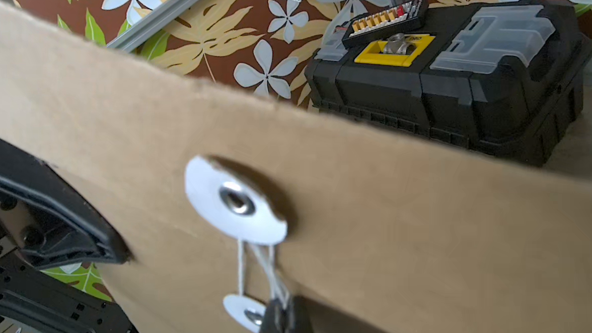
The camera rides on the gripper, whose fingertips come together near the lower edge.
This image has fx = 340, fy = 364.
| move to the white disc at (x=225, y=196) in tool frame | 0.014m left, then 0.038m up, then 0.001m forward |
